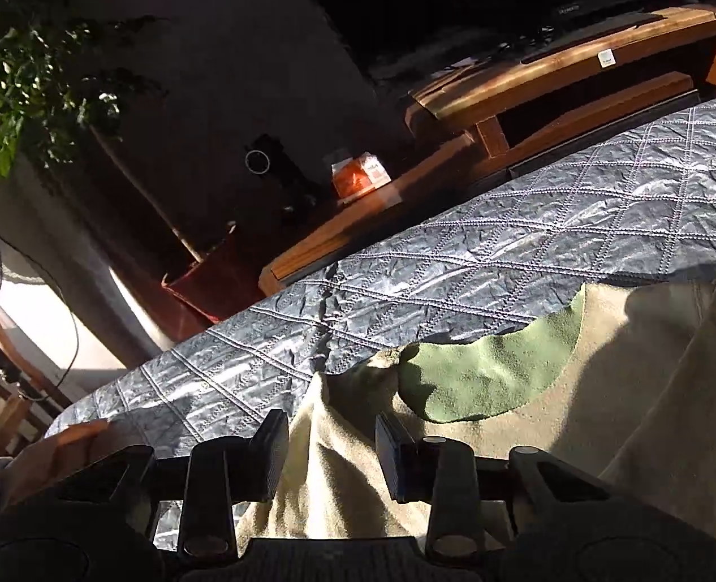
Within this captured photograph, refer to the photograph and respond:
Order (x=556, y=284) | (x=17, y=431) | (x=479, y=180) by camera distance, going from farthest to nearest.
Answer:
1. (x=17, y=431)
2. (x=479, y=180)
3. (x=556, y=284)

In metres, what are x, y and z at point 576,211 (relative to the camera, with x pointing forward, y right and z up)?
(0.316, 0.183, 0.069)

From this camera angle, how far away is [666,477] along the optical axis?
0.133 metres

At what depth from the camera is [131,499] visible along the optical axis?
6.2cm

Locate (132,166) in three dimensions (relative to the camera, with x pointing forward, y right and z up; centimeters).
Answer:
(90.5, -55.0, 32.0)

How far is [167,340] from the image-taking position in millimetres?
1132

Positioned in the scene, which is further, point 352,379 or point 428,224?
point 428,224

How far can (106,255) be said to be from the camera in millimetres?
1015

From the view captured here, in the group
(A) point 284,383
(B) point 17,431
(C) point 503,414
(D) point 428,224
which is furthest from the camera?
(B) point 17,431

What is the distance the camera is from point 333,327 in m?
0.377

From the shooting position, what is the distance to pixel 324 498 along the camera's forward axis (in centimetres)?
21.6

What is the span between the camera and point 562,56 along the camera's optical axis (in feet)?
2.302

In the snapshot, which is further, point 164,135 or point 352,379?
point 164,135

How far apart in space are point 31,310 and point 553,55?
5.040 feet

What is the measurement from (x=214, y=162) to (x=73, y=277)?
0.535 metres

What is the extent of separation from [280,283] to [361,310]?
625 millimetres

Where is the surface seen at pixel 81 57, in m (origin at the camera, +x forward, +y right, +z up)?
(0.747, -0.653, 0.587)

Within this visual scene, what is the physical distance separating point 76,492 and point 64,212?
3.889 feet

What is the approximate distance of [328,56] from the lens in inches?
37.12

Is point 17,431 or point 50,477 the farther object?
point 17,431

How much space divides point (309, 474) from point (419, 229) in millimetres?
273

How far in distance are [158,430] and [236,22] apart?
0.957m

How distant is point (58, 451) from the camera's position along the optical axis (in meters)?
0.405
